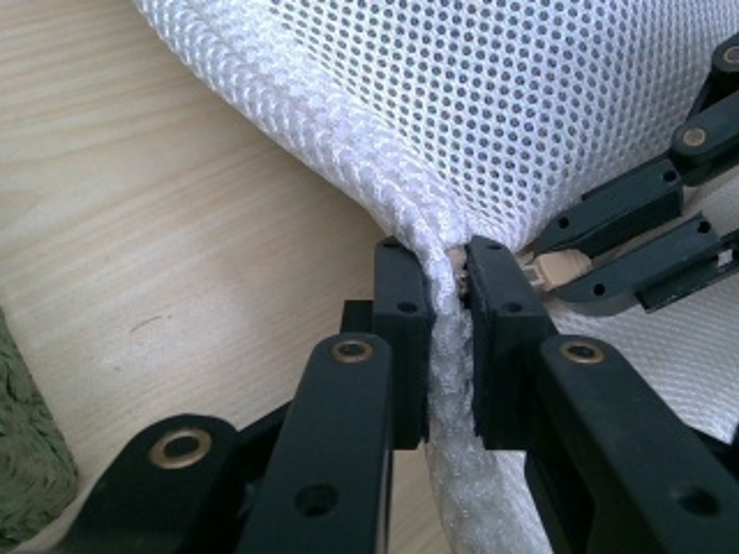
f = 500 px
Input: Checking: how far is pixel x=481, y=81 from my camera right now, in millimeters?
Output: 148 millimeters
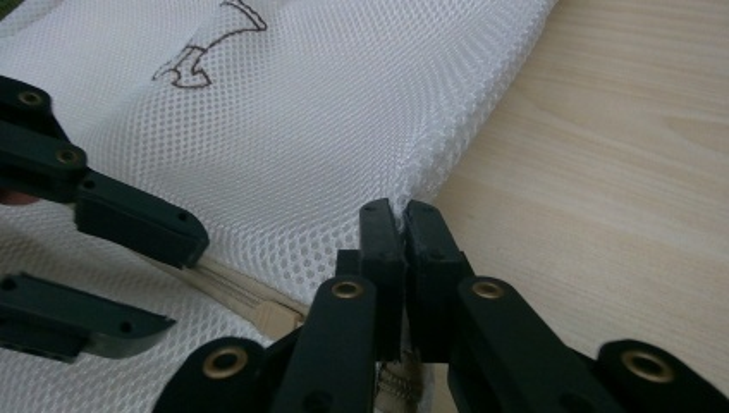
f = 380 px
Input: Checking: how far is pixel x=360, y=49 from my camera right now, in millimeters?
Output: 218 millimeters
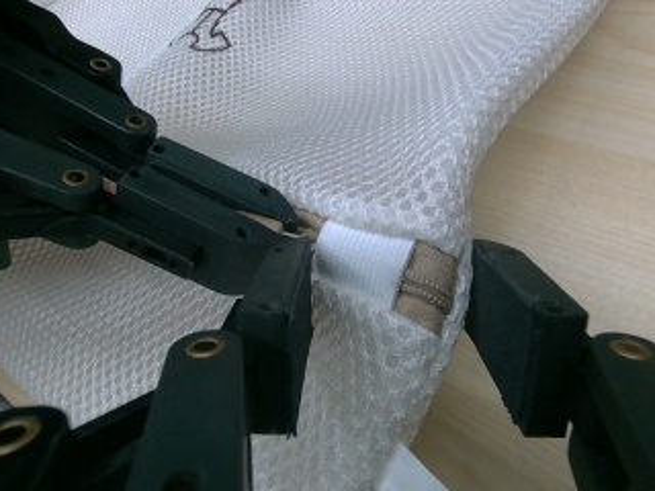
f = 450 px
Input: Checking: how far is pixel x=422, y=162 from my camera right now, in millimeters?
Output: 102 millimeters
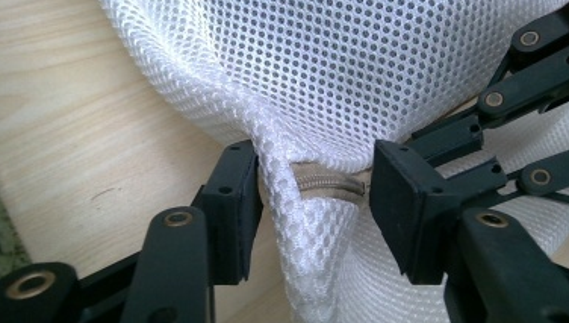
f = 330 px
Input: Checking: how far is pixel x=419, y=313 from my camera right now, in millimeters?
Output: 129 millimeters
